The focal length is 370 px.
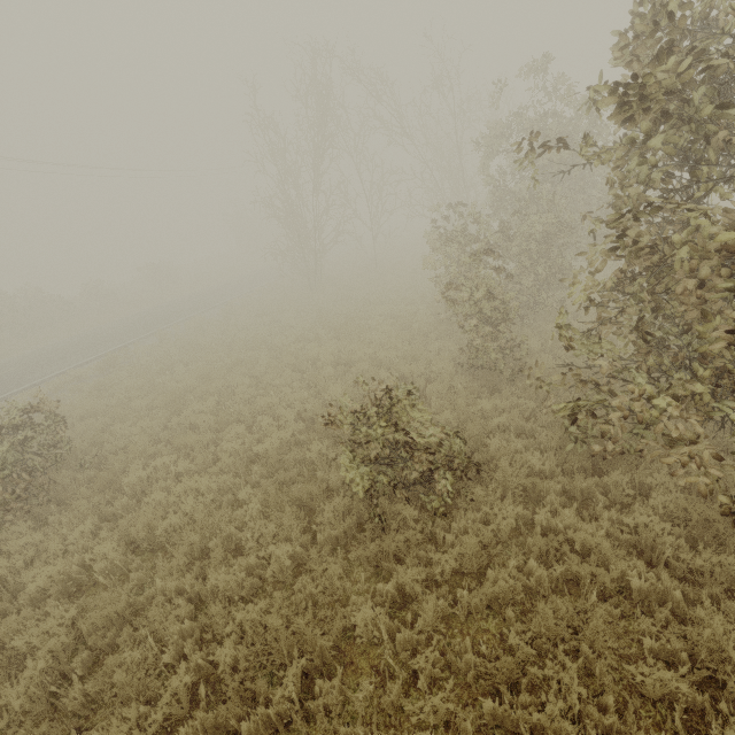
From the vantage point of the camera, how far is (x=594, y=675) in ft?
12.7

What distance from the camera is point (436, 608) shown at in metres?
4.41

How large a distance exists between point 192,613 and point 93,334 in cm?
2252

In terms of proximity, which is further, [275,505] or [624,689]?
[275,505]

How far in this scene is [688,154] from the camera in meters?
3.80

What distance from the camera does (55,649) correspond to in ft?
15.4

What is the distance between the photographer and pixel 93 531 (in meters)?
6.90

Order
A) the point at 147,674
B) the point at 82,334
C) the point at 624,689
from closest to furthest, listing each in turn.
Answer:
the point at 624,689 < the point at 147,674 < the point at 82,334

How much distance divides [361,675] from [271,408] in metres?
6.67

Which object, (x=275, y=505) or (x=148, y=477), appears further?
(x=148, y=477)

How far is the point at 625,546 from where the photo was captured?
199 inches

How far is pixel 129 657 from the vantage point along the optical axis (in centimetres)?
450

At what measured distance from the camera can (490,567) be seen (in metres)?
5.12

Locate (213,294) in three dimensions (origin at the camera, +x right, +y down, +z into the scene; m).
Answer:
(-11.72, -5.53, 27.88)

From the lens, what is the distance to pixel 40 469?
25.0 feet

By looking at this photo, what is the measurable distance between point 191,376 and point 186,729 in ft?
35.0

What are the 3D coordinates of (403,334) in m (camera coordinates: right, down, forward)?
(1.24, -1.12, 12.62)

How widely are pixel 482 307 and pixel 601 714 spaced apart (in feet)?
22.5

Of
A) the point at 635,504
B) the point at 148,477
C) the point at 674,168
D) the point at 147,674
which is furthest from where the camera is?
the point at 148,477

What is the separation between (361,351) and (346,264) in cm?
2020

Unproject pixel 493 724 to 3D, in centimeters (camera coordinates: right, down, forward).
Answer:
(124, 352, 363)

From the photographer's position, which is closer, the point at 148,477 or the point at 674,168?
the point at 674,168

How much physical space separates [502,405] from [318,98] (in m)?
19.5
